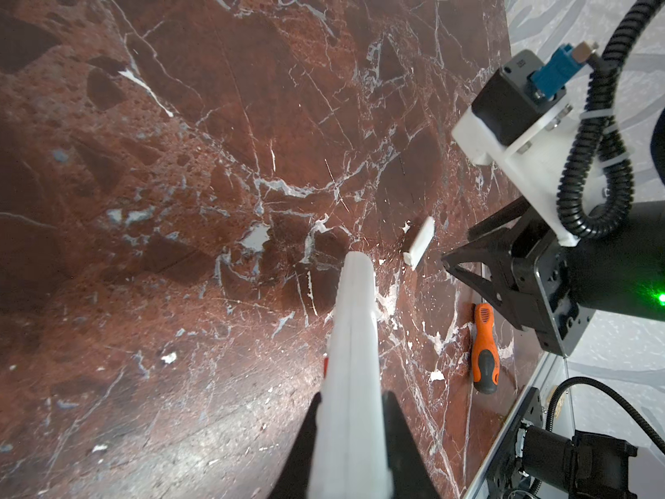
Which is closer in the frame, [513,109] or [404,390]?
[513,109]

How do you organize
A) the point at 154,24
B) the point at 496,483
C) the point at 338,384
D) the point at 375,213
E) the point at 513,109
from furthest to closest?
the point at 496,483
the point at 375,213
the point at 154,24
the point at 513,109
the point at 338,384

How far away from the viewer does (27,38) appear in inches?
5.24

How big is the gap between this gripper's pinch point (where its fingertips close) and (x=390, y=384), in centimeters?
18.2

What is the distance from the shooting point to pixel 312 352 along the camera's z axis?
0.683 ft

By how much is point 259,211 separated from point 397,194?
0.146 metres

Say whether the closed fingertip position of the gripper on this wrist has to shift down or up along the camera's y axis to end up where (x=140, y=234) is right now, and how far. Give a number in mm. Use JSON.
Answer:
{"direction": "up", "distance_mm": 58}

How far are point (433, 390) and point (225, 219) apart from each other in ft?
0.871

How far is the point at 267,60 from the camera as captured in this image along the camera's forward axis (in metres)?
0.200

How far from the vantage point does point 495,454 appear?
0.370m

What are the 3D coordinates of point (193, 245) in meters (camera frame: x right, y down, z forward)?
(-0.078, -0.002, 0.166)

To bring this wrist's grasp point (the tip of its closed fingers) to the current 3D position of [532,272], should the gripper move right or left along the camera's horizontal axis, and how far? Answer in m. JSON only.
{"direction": "right", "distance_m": 0.098}

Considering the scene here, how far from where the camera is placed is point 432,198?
12.34 inches

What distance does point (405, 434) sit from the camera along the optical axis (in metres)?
0.072

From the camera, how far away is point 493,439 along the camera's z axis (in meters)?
0.375

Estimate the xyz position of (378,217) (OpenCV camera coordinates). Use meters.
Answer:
(0.044, -0.028, 0.258)

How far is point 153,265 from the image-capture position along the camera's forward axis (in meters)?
0.155

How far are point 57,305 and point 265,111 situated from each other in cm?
14.9

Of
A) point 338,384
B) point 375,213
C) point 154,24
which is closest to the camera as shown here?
point 338,384

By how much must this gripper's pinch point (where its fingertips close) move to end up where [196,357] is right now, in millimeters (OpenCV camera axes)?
(-83, 6, 70)

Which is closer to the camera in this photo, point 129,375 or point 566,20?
point 129,375

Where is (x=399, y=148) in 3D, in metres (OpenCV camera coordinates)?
(0.070, -0.097, 0.283)

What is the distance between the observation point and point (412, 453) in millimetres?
66

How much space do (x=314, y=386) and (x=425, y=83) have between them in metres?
0.320

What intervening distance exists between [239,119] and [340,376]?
0.543ft

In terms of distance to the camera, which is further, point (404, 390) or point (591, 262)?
point (404, 390)

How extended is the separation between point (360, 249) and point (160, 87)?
16.6 cm
